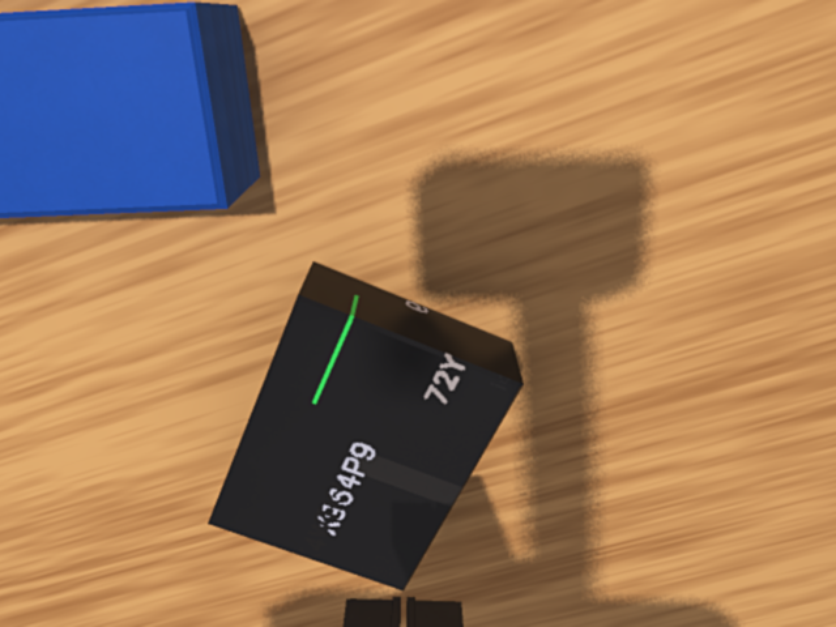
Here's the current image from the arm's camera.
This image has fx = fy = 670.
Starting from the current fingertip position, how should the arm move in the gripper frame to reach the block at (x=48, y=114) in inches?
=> Left by 2 inches, up by 3 inches, forward by 1 inch
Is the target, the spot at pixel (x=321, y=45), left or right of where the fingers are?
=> Left
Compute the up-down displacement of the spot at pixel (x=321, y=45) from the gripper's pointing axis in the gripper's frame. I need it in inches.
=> Up by 3 inches
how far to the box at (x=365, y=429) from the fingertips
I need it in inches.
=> 2 inches
